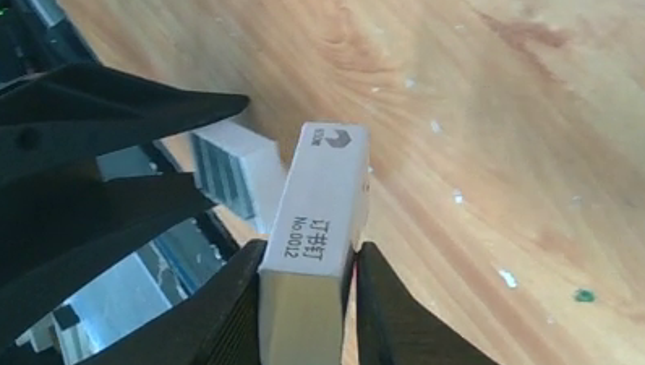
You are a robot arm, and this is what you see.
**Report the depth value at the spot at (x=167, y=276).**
0.460 m.

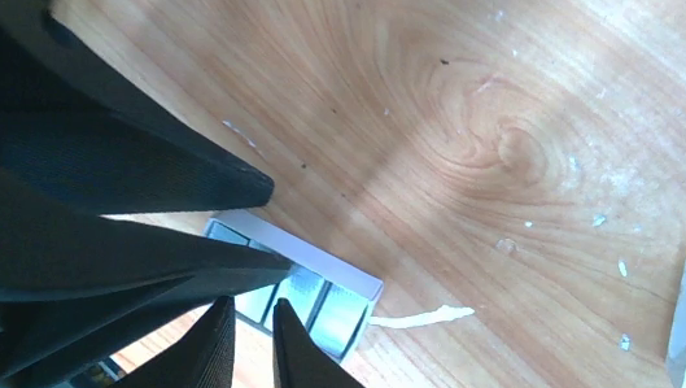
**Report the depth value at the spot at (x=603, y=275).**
0.151 m.

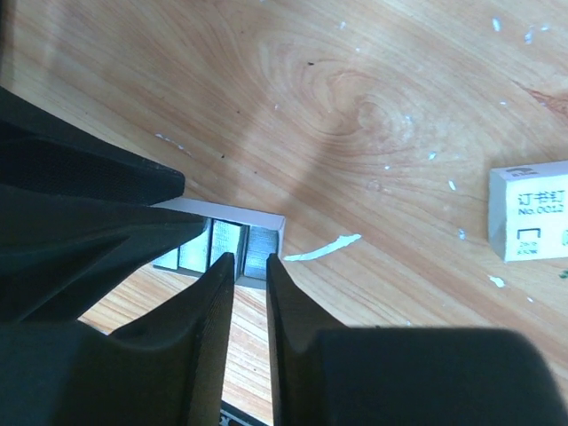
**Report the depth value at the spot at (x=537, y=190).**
0.127 m.

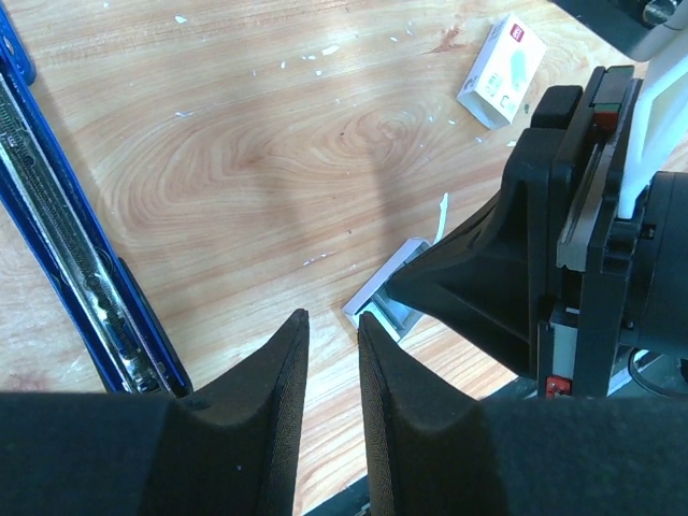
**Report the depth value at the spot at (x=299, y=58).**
0.220 m.

